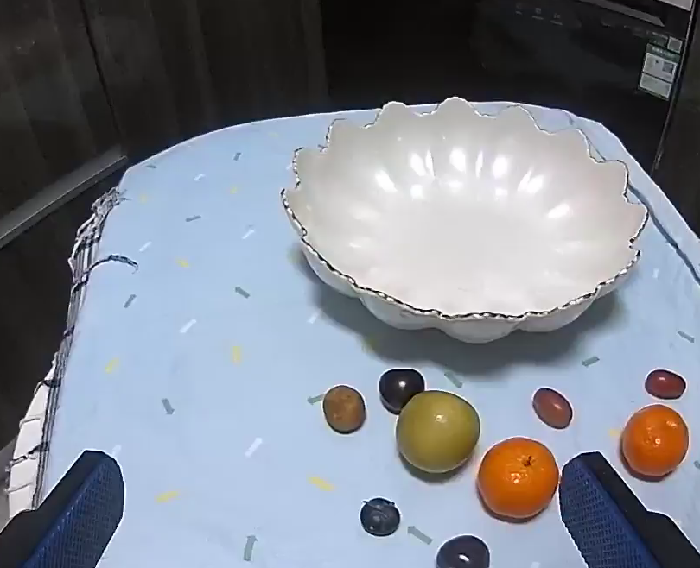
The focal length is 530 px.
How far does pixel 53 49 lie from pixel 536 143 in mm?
581

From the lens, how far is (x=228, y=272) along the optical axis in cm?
43.0

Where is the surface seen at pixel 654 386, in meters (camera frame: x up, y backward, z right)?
(-0.069, -0.319, 0.211)

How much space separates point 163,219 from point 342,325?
0.22 metres

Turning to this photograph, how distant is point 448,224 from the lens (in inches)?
17.82

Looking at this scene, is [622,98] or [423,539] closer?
[423,539]

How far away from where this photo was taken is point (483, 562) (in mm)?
239

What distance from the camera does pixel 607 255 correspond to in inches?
14.79

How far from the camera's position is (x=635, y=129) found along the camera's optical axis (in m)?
0.61

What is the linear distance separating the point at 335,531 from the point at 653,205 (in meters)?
0.42

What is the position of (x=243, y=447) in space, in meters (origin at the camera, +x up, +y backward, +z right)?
(-0.102, -0.314, -0.066)

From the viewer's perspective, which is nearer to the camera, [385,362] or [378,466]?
[378,466]

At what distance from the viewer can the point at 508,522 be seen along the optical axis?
0.882 feet

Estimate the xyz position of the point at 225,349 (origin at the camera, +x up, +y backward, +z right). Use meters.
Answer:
(-0.047, -0.371, -0.090)

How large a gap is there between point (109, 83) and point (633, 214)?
2.159 ft

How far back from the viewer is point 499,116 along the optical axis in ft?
1.58

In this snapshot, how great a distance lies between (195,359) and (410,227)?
21.1cm

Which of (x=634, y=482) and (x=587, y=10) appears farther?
(x=587, y=10)

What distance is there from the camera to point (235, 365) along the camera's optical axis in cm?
36.1

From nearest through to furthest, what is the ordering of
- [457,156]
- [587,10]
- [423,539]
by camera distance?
[423,539], [457,156], [587,10]

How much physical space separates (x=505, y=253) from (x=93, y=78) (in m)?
0.57

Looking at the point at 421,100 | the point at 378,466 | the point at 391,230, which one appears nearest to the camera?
the point at 378,466

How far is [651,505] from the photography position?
26.2cm
